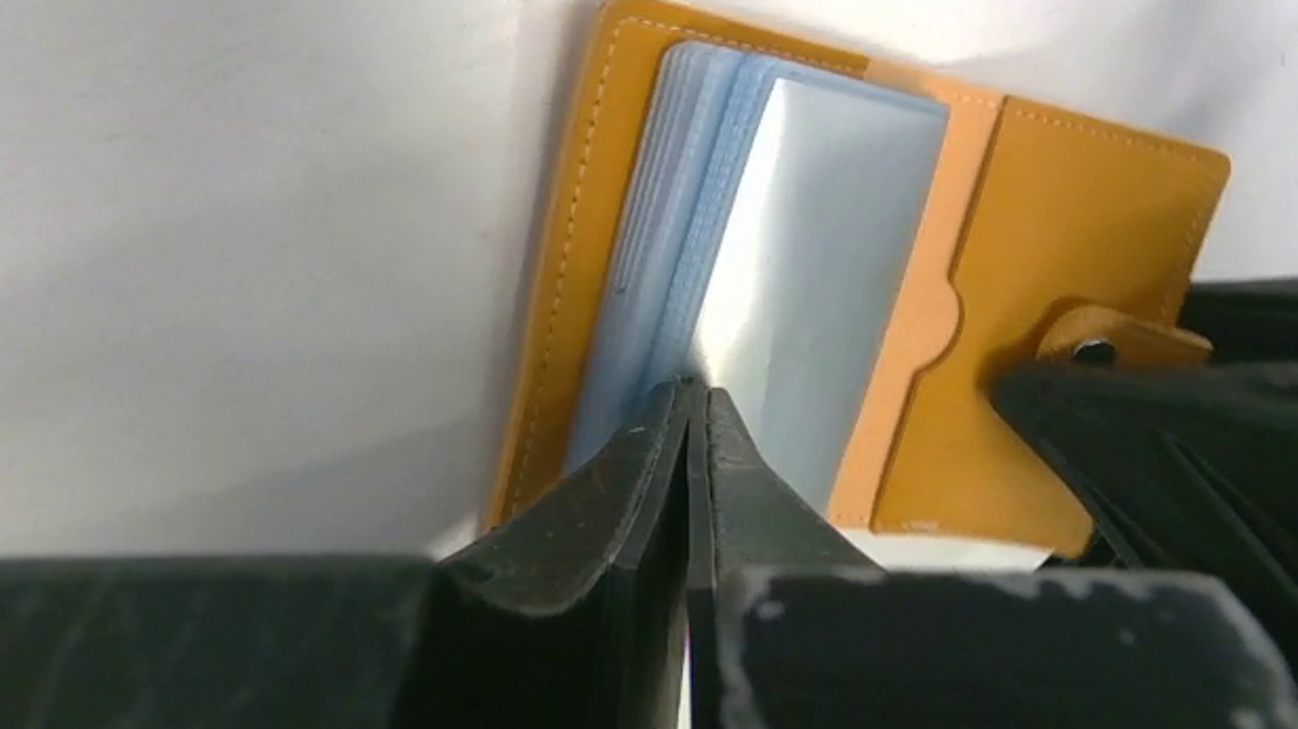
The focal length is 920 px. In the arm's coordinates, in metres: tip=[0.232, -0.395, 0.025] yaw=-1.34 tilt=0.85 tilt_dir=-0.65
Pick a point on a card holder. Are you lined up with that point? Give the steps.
Card holder: pixel (1069, 205)
Spot straight below the gripper: (633, 364)
Gap right in the image: about 0.094 m
Gap up in the image: about 0.016 m
Image right, in the arm's axes = (cos(yaw), sin(yaw)) = (cos(-1.34), sin(-1.34)) = (0.229, -0.973)
Image up, in the arm's axes = (-sin(yaw), cos(yaw)) = (0.973, 0.229)
Move = gap right * image right + gap up * image up = 0.094 * (0.229, -0.973) + 0.016 * (0.973, 0.229) = (0.037, -0.088) m
Target = tip + move = (0.232, -0.395) + (0.037, -0.088) = (0.269, -0.483) m
Length of the move = sqrt(0.037^2 + (-0.088)^2) = 0.095 m
Lined up (within 0.02 m)? 0.095 >= 0.02, so no
